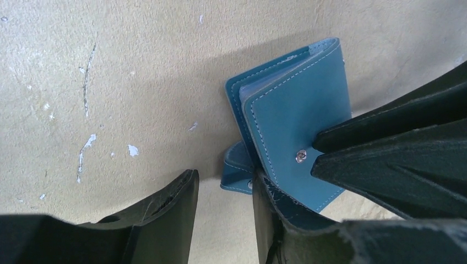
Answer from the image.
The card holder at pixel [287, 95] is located 2.4 in from the end effector's fingertips.
